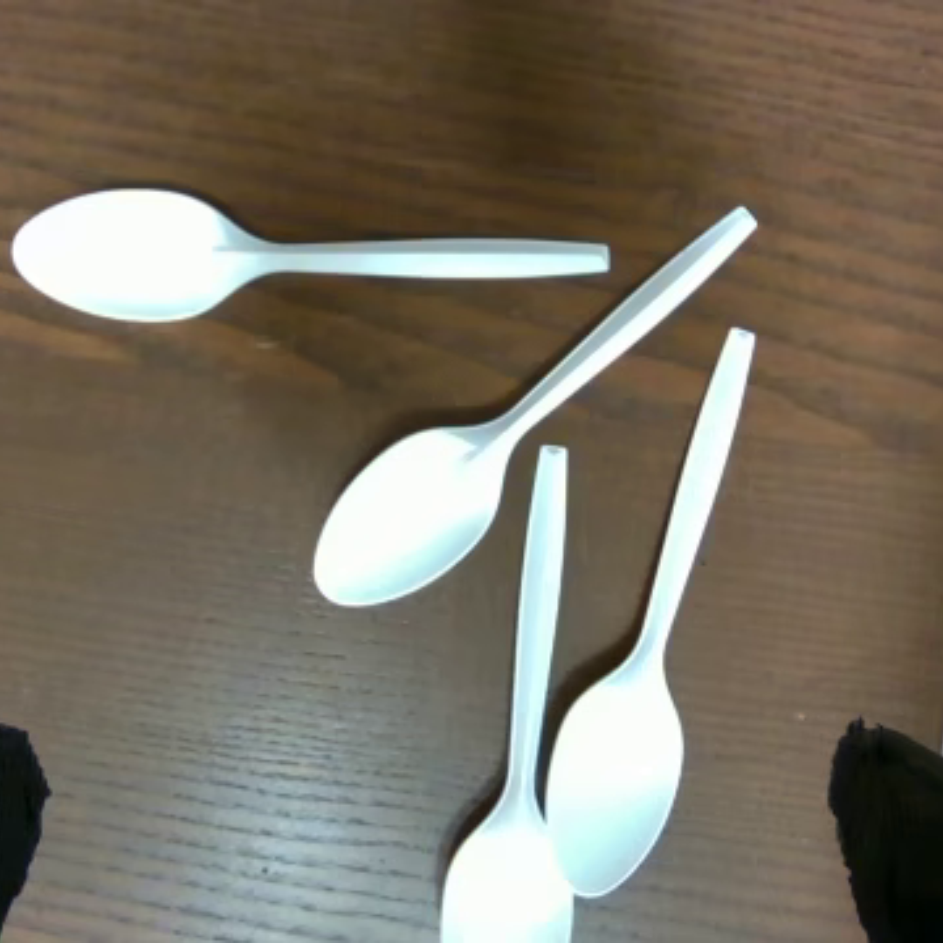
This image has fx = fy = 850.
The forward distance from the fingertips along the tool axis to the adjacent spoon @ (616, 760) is 0.114 m.
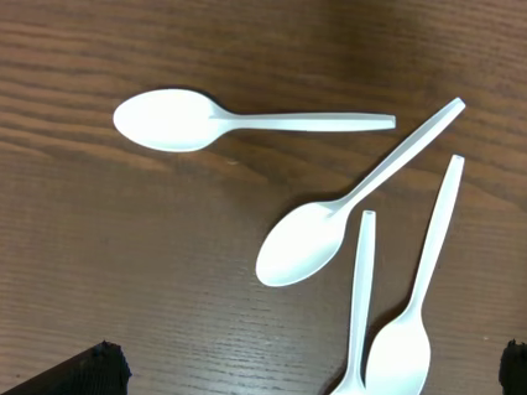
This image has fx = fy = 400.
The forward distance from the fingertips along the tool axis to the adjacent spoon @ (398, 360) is 0.113 m.
